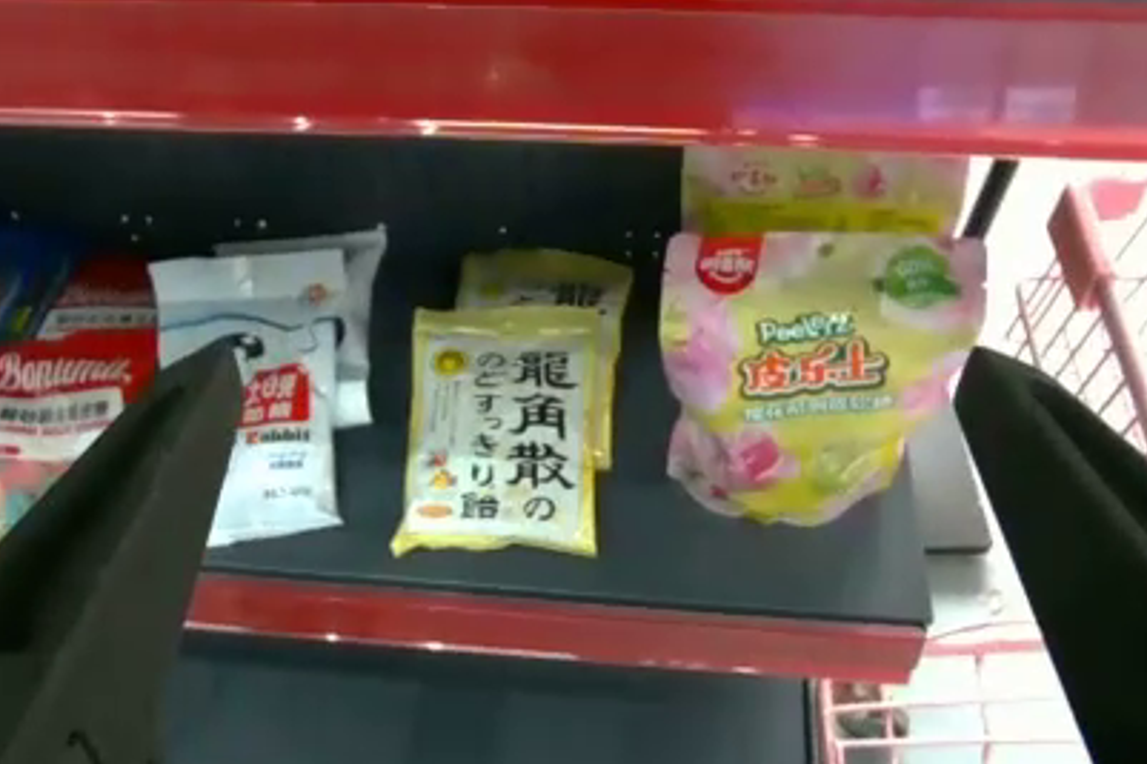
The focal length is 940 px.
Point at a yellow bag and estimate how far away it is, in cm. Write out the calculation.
Position in the image: (504, 361)
Edges: (409, 429), (586, 432)
Span in pixels = √((586 - 409)² + (432 - 429)²) = 177 px
True span ≈ 12.0 cm
Distance = focal length × true span / span in pixels = 940 × 12.0 / 177 = 63.7 cm
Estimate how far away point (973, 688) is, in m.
0.98
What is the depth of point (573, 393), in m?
0.65
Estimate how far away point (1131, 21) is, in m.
0.24
